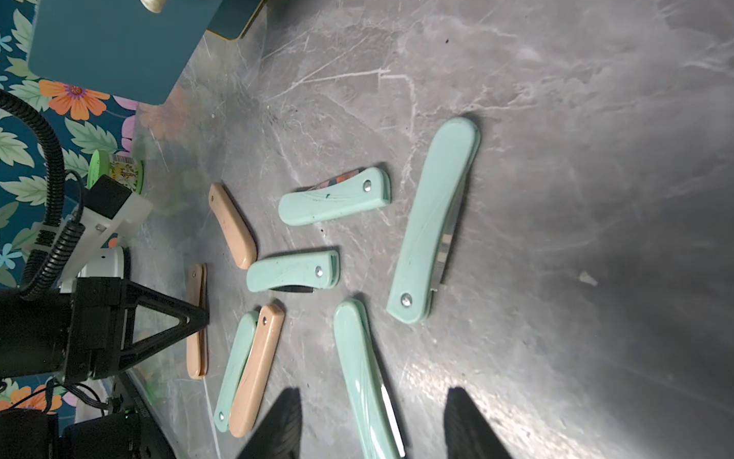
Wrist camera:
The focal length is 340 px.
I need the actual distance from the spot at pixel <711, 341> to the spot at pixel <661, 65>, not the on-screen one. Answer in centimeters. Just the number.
8.6
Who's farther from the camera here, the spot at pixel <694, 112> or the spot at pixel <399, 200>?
spot at pixel <399, 200>
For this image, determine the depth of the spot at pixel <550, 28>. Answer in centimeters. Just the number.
14.3
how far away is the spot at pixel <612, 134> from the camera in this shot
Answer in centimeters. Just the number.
12.7
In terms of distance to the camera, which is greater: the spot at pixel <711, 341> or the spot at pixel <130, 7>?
spot at pixel <130, 7>
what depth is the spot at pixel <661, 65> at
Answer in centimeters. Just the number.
11.9
